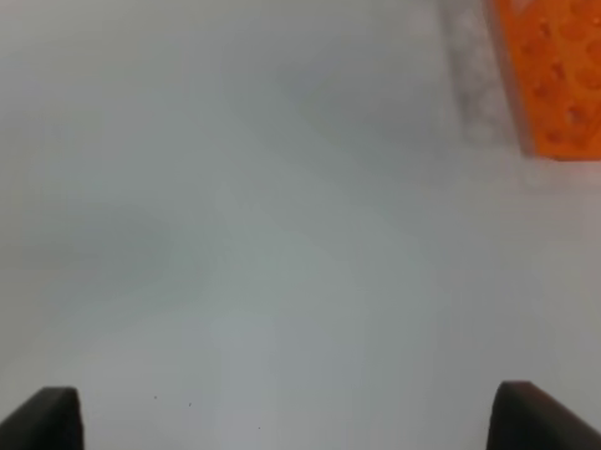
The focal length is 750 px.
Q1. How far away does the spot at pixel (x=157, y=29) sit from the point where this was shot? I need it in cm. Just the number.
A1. 47.4

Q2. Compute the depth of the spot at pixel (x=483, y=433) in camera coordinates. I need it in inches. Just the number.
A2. 14.1

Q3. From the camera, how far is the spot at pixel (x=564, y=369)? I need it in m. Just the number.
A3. 0.381

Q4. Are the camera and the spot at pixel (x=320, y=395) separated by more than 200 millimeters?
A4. yep

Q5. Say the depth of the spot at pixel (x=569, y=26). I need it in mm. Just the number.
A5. 438

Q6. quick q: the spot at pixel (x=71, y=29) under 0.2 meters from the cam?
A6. nope

